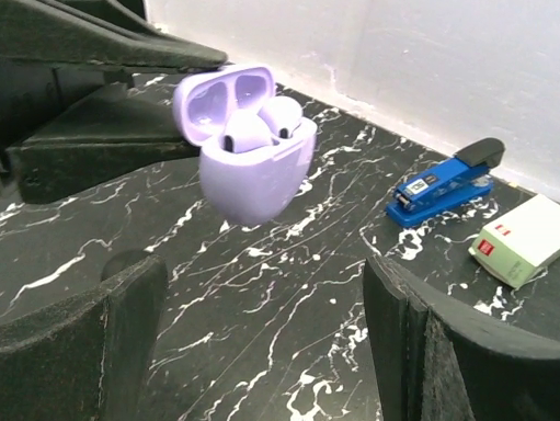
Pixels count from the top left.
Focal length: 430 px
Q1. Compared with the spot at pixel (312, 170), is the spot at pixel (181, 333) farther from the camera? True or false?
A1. false

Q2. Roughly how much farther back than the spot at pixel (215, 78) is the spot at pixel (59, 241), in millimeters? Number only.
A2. 244

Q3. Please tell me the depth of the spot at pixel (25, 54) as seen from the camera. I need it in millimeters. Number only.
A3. 132

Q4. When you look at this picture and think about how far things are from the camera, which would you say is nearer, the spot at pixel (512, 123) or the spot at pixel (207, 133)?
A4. spot at pixel (207, 133)

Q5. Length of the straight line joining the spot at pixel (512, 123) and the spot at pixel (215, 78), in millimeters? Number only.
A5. 490

